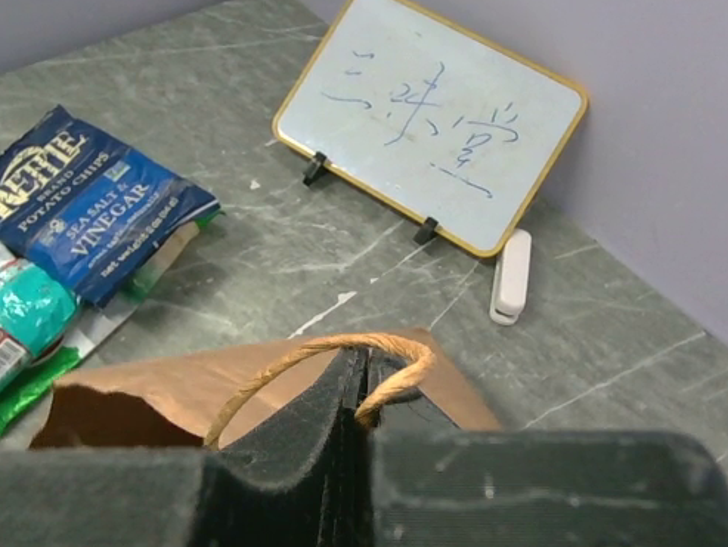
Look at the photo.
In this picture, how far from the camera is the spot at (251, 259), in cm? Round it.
Its depth is about 61 cm.
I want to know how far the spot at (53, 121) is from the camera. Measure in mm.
Around 607 mm.
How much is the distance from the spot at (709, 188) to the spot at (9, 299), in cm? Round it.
The distance is about 65 cm.
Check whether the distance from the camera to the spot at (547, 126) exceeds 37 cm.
yes
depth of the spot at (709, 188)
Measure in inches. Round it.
It's roughly 21 in from the lens.
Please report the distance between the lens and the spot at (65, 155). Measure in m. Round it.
Roughly 0.59 m from the viewpoint.
